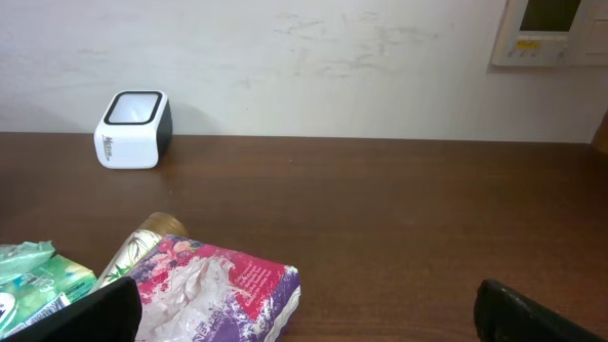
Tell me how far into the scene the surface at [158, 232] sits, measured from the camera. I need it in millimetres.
About 312 mm.

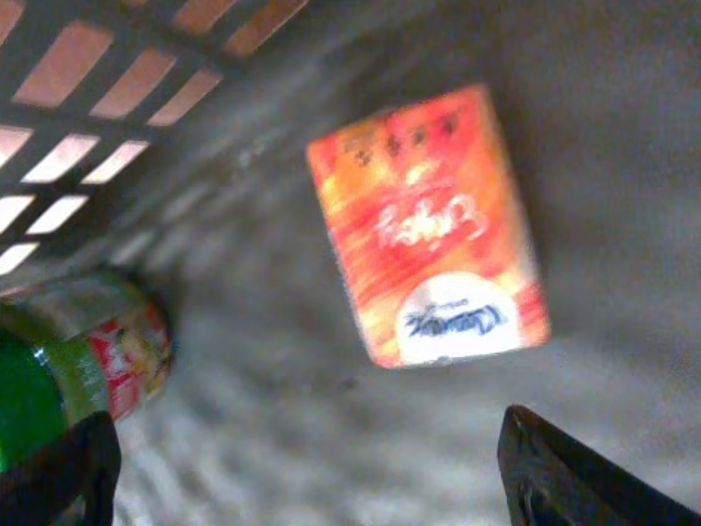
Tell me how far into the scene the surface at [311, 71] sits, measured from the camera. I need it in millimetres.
About 165 mm.

